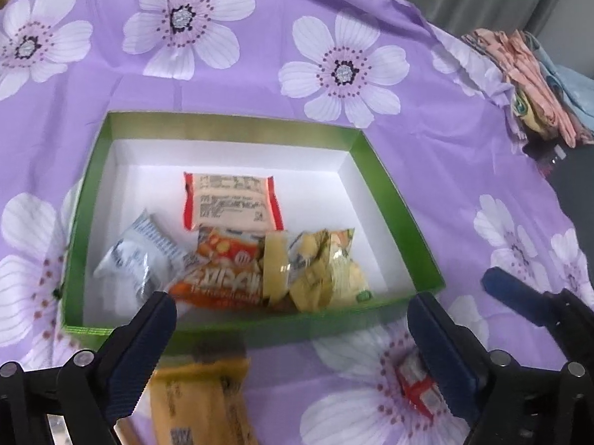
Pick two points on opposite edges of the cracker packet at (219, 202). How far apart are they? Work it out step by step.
Physical size: about 9.2 cm
Edge pixels: (186, 201), (277, 204)
Size in pixels = sqrt((277 - 186)^2 + (204 - 201)^2) = 91 px
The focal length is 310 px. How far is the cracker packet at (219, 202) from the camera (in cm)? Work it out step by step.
Depth = focal length * physical size / size in pixels = 310 * 9.2 / 91 = 31.3 cm
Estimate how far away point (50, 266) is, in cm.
19.1
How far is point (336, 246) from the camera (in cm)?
25.7
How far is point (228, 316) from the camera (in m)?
0.194
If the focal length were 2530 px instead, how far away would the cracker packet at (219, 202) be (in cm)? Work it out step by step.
Depth = focal length * physical size / size in pixels = 2530 * 9.2 / 91 = 255.8 cm
